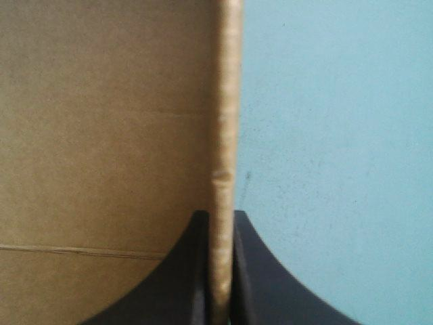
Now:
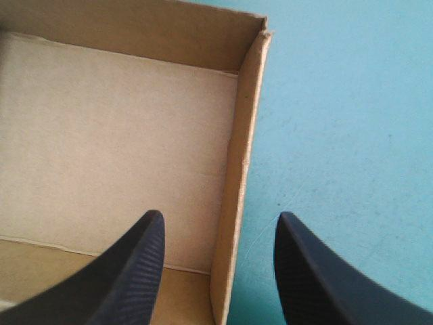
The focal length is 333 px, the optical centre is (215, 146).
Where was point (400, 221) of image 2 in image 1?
[255, 119]
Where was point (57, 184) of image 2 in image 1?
out of view
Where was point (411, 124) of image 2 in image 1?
[252, 55]
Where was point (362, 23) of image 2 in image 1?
out of view
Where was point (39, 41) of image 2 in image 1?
out of view
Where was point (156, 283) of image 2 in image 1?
on the gripper
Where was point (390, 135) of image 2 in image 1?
[239, 64]
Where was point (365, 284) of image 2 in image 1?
on the gripper
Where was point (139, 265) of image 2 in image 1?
on the gripper
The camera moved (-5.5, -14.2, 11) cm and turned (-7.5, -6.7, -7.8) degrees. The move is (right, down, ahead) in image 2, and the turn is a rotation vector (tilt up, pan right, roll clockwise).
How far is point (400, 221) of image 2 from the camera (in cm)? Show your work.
Match in image 1: (255, 119)
Lens distortion: small
Without the rotation = (255, 119) rotated by (7.5, 6.7, 7.8) degrees = (303, 82)
Disparity in y = 82 − 221 = -139 px
Pixels from centre = 82 − 146 = -64 px
Depth = (focal length × move down − pixels from centre × move ahead) / disparity = (333 × (-14.2) − (-64) × 11) / (-139) = (-4728.6 − (-704)) / (-139) = -4024.6 / (-139) = 29.0 cm
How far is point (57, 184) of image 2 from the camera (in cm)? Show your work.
Match in image 1: out of view, so can't triangulate
Depth ≈ 29.0 cm
